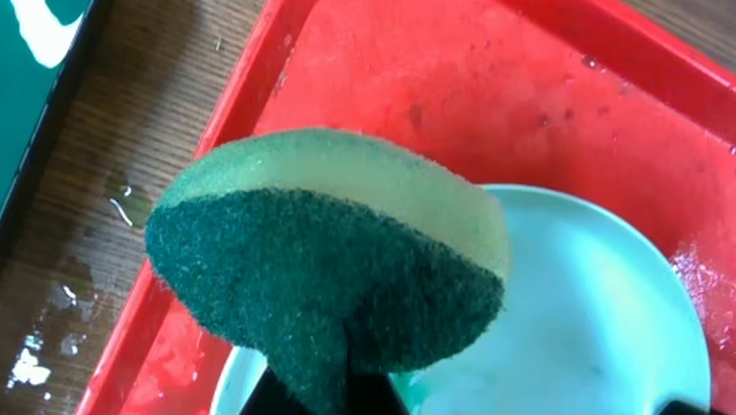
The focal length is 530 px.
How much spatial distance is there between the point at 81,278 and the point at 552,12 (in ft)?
0.603

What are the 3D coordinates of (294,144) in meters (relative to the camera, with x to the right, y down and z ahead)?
(-0.011, -0.009, 0.075)

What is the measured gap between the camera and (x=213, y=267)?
0.075m

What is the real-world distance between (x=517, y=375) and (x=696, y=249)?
0.290ft

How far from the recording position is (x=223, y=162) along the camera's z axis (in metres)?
0.075

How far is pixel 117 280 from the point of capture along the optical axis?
0.174 m

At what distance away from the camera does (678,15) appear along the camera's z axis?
0.657 feet

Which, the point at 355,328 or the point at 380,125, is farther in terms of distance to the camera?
the point at 380,125

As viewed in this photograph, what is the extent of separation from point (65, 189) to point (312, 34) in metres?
0.096

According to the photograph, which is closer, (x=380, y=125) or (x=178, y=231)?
(x=178, y=231)

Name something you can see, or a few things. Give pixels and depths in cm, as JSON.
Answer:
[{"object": "sponge", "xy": [328, 244], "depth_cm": 7.0}]

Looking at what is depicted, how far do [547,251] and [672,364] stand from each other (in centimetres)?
6.8

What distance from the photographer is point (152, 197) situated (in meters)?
0.171

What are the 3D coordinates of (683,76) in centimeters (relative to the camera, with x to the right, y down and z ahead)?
(11.1, -4.6, 19.0)

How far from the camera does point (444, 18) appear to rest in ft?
0.583

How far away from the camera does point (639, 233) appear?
0.212 metres

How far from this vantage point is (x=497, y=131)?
0.190 m

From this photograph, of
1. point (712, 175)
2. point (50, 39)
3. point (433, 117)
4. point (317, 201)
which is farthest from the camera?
point (712, 175)
